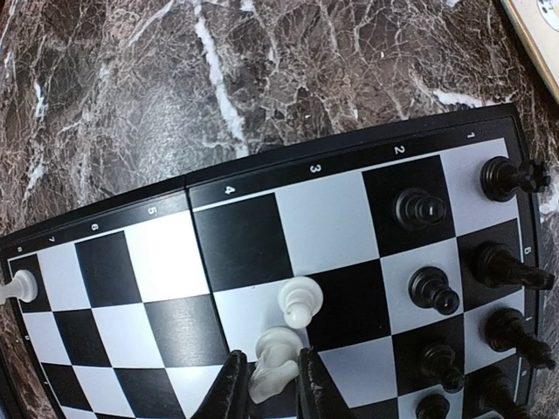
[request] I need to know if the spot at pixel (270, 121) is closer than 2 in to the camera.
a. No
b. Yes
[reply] a
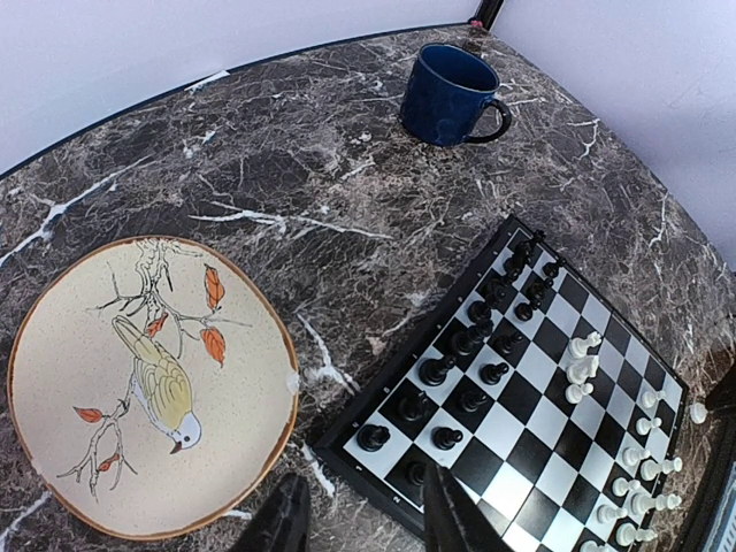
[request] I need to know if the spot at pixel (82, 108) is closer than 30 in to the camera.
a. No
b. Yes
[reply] b
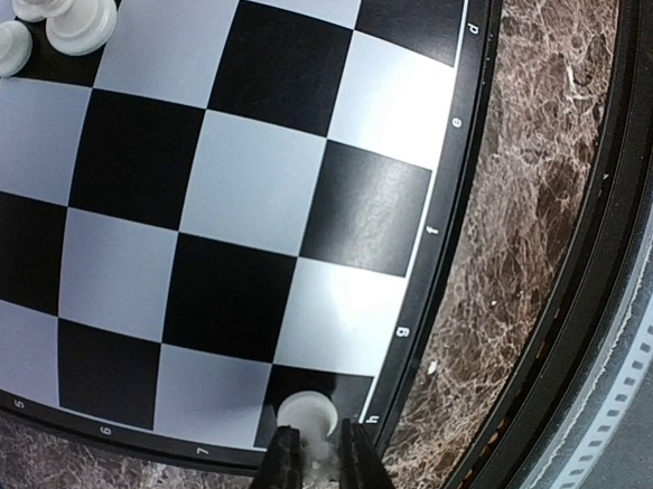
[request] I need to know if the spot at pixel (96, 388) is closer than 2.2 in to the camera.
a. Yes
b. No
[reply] b
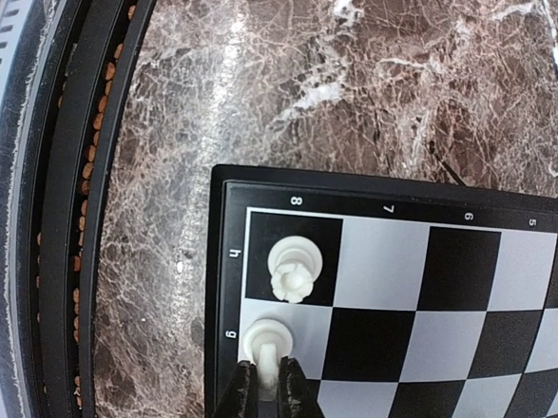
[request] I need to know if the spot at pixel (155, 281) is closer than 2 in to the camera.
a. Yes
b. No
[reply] b
